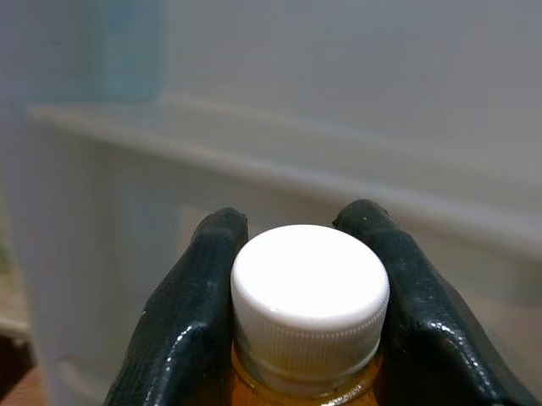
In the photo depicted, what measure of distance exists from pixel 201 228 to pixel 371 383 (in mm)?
48

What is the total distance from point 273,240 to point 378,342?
0.03 meters

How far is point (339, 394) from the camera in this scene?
0.203 feet

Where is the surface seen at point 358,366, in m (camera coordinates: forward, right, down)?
(0.061, 0.016, 0.030)

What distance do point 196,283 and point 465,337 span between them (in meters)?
0.05

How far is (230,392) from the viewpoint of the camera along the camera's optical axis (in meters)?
0.07

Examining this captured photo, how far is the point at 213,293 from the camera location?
6.2cm

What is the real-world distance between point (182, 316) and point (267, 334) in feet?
0.05

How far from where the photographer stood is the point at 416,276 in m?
0.06

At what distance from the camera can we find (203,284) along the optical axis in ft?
0.21

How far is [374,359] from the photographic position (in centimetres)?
6.5

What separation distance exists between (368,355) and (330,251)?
2.0 cm

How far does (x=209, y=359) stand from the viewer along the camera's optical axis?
0.06 meters

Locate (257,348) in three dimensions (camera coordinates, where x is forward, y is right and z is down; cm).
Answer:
(5.9, -0.2, 2.6)

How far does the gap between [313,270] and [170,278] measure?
27 mm

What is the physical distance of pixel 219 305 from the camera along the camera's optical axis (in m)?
0.06

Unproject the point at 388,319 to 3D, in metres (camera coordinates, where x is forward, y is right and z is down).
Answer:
(0.062, 0.021, 0.022)

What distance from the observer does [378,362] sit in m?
0.07
